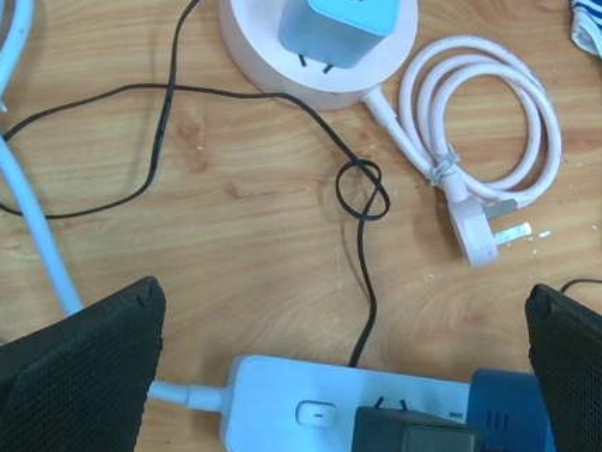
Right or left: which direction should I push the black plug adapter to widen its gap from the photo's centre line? right
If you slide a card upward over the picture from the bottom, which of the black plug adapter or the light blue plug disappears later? the light blue plug
